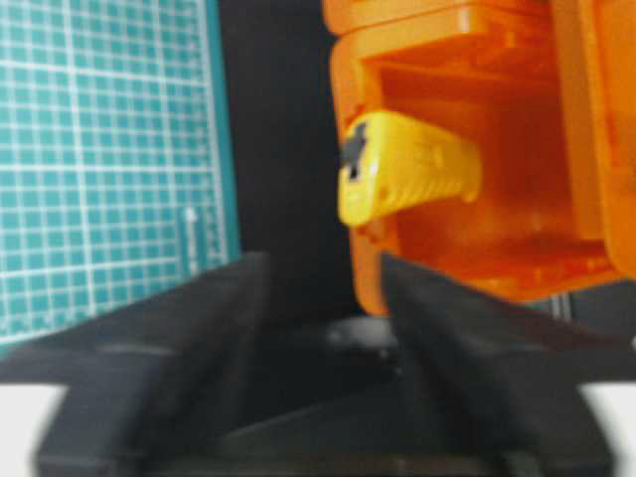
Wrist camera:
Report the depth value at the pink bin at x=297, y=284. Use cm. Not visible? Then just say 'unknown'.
unknown
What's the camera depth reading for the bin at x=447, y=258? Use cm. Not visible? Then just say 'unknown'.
about 30.3 centimetres
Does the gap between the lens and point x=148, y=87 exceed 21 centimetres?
yes
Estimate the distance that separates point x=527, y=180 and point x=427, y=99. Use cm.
about 8.5 centimetres
